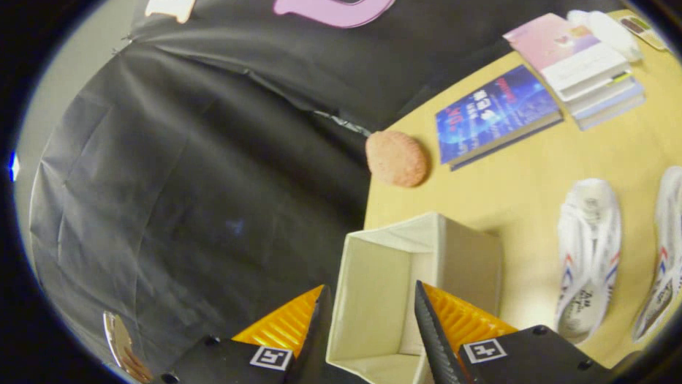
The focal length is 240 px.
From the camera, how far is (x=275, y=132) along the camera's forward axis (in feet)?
2.50

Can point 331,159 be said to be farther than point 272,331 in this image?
Yes

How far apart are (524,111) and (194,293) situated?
2.942ft

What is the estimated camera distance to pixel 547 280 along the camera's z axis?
0.21 meters

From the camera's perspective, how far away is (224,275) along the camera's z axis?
582 mm

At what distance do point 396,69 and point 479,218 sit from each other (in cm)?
56.6

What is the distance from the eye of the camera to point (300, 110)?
831mm

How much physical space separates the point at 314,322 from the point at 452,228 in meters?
0.20

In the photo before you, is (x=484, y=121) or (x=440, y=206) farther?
(x=440, y=206)

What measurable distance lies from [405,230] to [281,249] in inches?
18.64

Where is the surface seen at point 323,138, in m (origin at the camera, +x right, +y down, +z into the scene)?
(-0.065, -0.217, 0.833)

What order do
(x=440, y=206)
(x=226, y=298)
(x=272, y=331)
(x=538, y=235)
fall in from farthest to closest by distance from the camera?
(x=226, y=298)
(x=440, y=206)
(x=538, y=235)
(x=272, y=331)

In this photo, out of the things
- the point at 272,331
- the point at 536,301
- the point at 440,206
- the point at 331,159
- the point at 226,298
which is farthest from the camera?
the point at 331,159

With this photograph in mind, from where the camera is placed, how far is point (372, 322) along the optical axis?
361 mm

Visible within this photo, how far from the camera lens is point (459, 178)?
0.43 meters

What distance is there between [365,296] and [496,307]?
21.5 centimetres

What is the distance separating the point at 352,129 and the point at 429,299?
864 mm

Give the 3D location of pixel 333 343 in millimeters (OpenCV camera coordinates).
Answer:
(-21, 281, 317)

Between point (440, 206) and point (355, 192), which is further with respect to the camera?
point (355, 192)

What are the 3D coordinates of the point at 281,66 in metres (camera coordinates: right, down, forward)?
(-0.214, -0.483, 0.691)

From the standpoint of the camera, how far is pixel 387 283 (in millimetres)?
400

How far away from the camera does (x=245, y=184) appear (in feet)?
2.21

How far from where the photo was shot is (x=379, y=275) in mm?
396
